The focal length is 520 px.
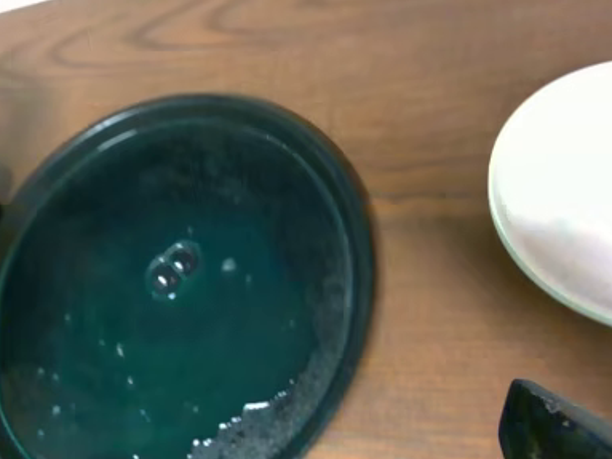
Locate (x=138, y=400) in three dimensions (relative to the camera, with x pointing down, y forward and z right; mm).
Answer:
(129, 377, -127)

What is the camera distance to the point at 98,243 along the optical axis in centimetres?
44.0

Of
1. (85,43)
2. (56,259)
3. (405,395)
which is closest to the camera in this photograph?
(405,395)

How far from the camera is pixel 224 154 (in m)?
0.445

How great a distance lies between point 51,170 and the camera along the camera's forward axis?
468 millimetres

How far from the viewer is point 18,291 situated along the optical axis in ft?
1.440

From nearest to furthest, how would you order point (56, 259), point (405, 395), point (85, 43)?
point (405, 395), point (56, 259), point (85, 43)

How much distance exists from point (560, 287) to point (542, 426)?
27.5 centimetres

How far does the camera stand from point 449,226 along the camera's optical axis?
388mm

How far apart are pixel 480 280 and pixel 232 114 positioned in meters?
0.240

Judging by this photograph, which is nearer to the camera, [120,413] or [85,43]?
[120,413]

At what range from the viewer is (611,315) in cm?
32.0

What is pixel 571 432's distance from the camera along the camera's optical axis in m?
0.078

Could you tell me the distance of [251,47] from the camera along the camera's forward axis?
497 mm

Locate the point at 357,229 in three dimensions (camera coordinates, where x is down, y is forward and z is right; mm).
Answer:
(0, 388, 36)

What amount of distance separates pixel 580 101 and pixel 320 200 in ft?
0.619

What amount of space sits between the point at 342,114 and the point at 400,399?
0.231m

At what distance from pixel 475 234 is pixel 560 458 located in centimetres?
31.5

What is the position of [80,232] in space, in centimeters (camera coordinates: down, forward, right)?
(0.3, 44.9, -20.5)

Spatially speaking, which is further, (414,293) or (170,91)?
(170,91)

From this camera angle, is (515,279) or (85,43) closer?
(515,279)

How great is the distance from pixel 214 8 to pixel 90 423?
41.2cm

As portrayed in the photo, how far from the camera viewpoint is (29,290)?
1.433 feet
